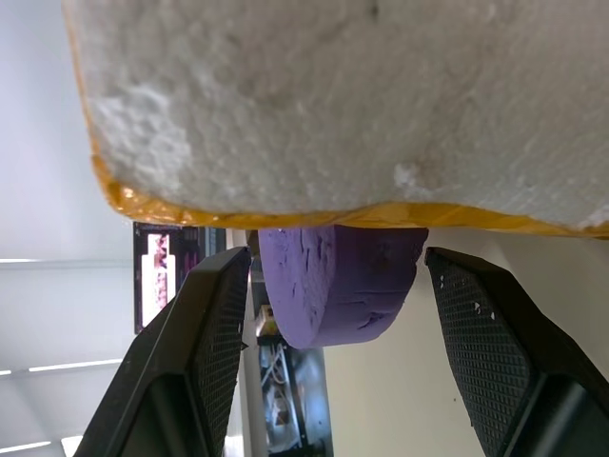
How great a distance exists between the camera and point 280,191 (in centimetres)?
5.6

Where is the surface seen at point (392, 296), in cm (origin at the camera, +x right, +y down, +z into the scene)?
(2.3, 1.7, 9.7)

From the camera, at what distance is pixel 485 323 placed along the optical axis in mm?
71

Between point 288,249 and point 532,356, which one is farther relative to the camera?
point 288,249

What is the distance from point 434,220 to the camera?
6.2cm

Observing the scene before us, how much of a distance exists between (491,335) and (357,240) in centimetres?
3.3

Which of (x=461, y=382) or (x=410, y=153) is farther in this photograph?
(x=461, y=382)

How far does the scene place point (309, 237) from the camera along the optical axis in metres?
0.102

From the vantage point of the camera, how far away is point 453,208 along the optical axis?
0.060 meters

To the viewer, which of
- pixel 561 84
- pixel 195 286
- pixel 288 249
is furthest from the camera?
pixel 288 249

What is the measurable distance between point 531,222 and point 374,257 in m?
0.036

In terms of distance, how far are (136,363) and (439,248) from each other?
7.8cm

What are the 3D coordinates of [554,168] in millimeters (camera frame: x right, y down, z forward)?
(37, -9, 54)

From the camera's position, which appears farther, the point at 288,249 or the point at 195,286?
the point at 288,249

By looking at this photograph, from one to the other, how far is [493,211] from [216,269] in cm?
5.6

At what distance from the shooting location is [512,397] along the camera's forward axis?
6.3 cm

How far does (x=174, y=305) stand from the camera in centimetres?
6.9

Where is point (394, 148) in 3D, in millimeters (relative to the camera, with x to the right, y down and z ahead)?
(13, -11, 52)

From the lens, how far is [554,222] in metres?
0.061

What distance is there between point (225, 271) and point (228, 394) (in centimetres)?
2.6

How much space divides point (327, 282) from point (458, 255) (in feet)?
0.109

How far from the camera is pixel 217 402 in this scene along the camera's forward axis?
0.070 meters

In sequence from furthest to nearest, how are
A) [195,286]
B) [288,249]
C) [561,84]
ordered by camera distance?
[288,249] > [195,286] > [561,84]
